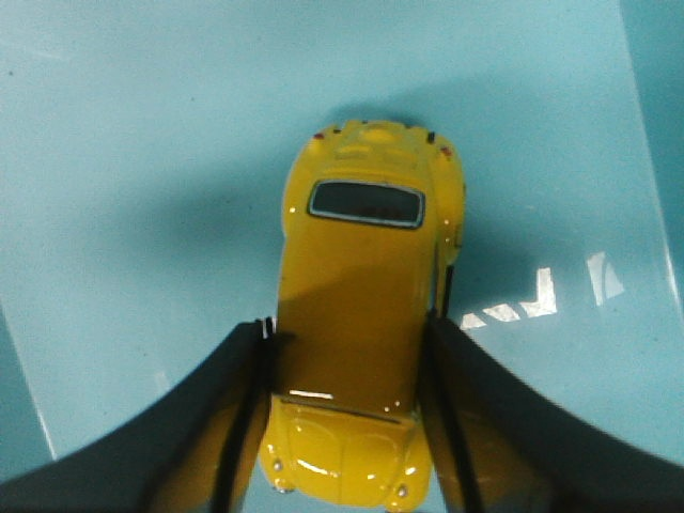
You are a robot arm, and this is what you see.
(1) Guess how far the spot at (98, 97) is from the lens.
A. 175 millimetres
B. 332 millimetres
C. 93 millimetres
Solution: A
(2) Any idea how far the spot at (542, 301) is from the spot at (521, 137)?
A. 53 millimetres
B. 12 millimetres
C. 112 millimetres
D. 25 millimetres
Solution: A
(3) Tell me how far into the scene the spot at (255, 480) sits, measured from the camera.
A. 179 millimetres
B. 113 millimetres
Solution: A
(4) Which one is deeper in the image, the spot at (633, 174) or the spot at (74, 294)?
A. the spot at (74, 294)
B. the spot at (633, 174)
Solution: A
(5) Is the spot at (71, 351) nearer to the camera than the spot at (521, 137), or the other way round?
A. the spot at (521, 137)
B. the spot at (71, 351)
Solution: A
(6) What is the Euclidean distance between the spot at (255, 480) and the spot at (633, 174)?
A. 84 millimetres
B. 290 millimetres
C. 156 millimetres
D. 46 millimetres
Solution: C
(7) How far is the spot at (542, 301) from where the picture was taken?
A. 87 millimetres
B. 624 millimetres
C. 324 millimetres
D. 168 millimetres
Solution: D
